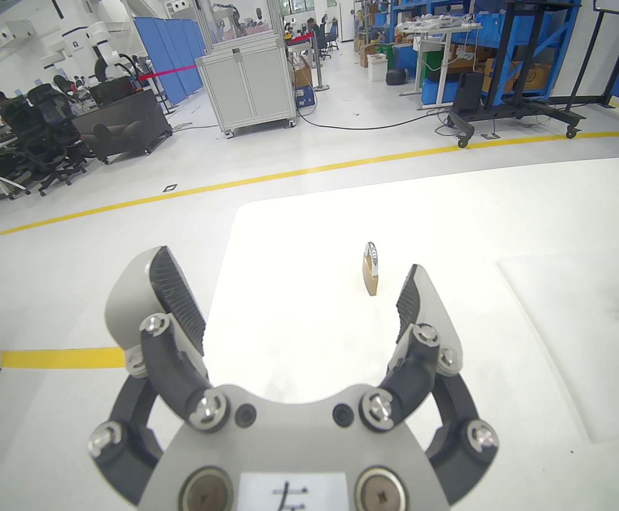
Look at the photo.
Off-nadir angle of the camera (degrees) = 42
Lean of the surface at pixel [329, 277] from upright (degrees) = 90
